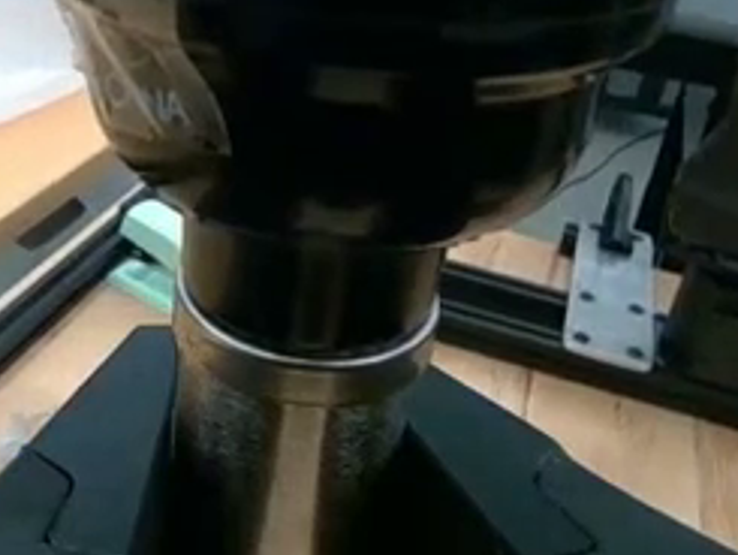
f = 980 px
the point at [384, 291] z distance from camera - 3.0 inches.
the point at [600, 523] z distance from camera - 2.8 inches.
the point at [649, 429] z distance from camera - 20.3 inches.
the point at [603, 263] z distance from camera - 23.6 inches.
